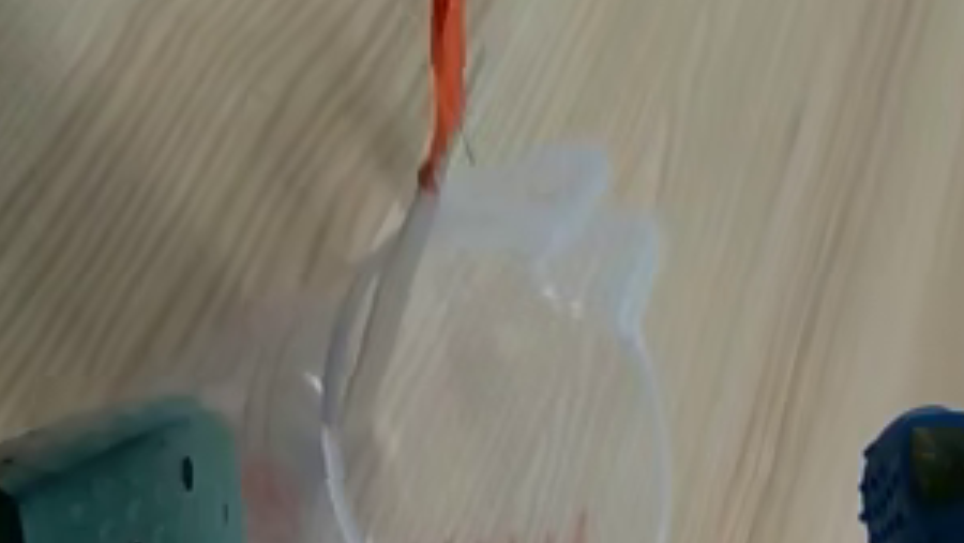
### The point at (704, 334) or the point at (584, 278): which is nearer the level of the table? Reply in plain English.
It's the point at (704, 334).

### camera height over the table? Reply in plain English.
It's 265 mm up.

